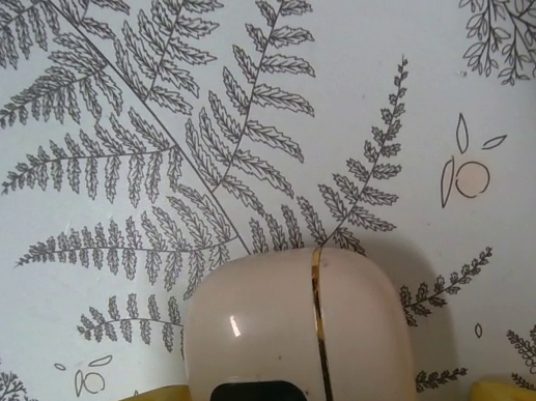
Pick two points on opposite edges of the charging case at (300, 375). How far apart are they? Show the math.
Actual size ≈ 4.3 cm
Edges: (190, 386), (413, 365)
Size in pixels = √((413 - 190)² + (386 - 365)²) = 224 px
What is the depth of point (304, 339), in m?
0.071
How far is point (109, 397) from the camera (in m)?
0.104
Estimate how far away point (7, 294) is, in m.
0.102
